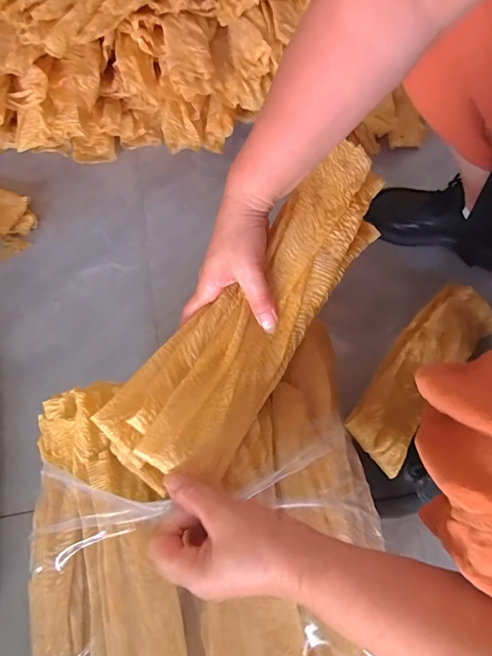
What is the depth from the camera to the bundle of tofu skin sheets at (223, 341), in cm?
39.3
